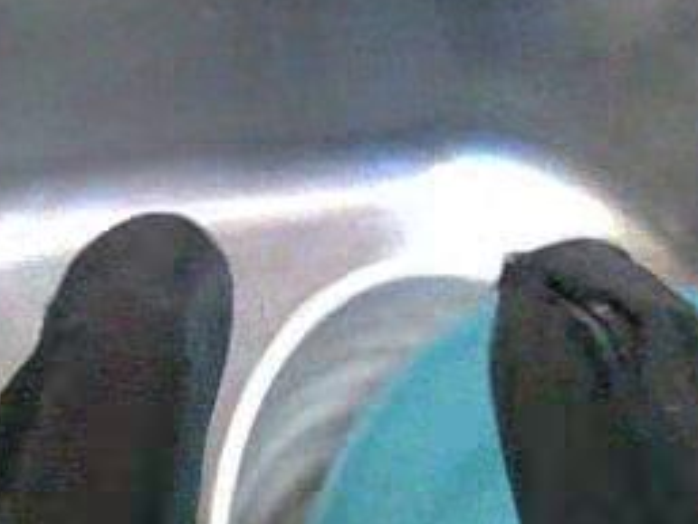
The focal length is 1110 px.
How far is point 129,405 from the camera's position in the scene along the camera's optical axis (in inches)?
2.88

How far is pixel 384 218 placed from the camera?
0.383 meters

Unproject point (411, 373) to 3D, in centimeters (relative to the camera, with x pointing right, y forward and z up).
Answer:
(1.3, 24.4, -2.4)

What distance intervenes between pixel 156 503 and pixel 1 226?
0.860 ft

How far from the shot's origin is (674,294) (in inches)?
3.52

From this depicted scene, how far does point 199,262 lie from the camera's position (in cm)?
9.2

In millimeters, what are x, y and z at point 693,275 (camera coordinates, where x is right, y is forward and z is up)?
(121, 395, -4)

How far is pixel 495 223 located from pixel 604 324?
31.5cm

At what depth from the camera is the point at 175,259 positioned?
0.090 metres

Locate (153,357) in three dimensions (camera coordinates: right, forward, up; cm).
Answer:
(-1.4, 7.8, -0.7)

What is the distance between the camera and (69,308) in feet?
0.272

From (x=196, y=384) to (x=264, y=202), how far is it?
28.4cm

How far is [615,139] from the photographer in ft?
1.289

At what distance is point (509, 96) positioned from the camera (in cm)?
38.4

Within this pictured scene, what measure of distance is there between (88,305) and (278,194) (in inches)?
11.20

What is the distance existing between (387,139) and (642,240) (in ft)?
0.328

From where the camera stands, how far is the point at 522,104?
387 millimetres

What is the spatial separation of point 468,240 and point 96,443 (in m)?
0.329
